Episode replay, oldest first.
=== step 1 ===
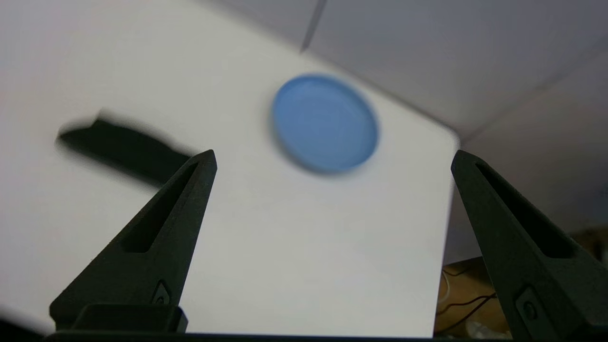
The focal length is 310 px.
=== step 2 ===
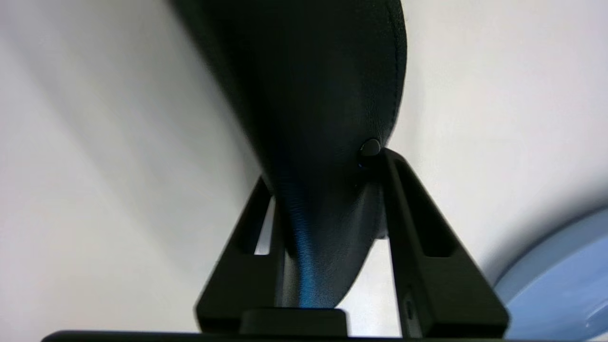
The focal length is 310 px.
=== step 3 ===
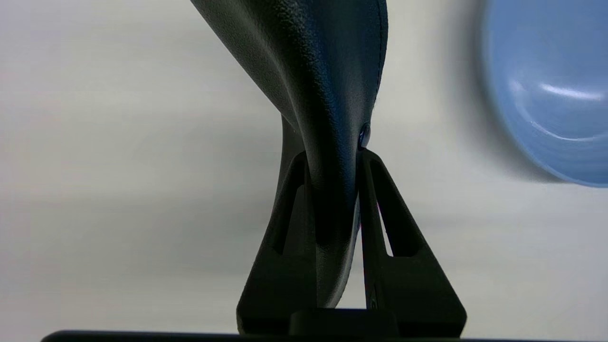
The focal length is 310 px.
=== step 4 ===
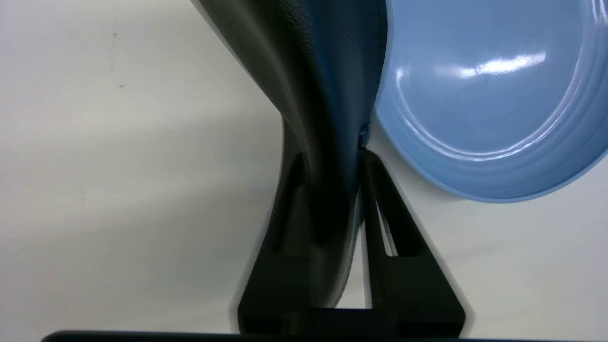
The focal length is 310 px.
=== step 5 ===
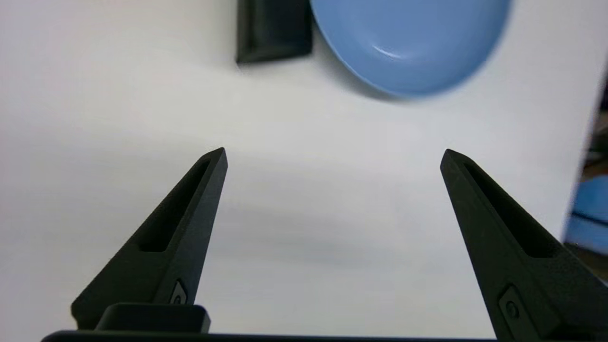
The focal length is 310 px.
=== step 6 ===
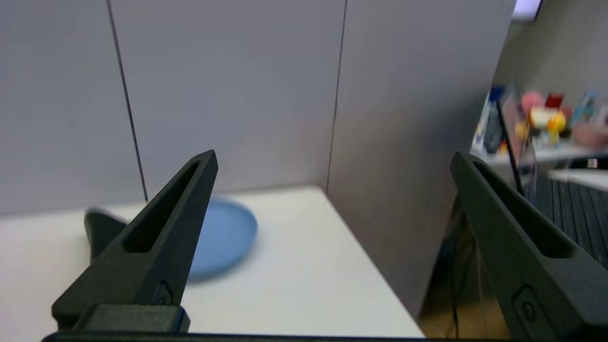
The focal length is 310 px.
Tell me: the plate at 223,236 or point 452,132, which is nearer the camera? plate at 223,236
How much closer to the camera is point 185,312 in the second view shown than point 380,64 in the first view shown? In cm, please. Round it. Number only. 39
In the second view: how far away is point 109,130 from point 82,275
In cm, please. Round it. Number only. 9
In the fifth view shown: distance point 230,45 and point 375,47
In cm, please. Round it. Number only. 15
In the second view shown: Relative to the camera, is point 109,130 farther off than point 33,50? Yes.
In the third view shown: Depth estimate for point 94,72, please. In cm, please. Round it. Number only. 21
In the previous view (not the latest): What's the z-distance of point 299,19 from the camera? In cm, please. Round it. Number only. 27
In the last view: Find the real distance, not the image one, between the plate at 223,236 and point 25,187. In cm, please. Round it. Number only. 37
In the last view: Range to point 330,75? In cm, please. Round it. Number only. 61
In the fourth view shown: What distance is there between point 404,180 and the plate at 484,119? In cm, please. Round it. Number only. 7
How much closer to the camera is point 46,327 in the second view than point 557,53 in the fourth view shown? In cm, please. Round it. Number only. 4
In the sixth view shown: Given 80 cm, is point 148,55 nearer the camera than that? Yes.
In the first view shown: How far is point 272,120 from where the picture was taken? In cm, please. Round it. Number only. 54
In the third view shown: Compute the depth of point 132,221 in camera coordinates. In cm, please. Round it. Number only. 22
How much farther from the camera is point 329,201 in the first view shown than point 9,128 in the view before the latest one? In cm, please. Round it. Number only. 26
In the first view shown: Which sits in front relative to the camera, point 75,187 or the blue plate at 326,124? point 75,187
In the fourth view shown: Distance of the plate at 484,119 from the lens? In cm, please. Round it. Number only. 22
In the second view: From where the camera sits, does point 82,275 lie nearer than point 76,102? No.
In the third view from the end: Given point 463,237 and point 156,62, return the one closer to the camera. point 156,62
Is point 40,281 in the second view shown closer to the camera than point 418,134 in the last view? Yes.
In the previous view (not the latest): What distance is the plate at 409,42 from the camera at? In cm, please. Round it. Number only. 33
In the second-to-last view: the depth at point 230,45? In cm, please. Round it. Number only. 29
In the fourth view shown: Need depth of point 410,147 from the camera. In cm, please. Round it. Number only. 20
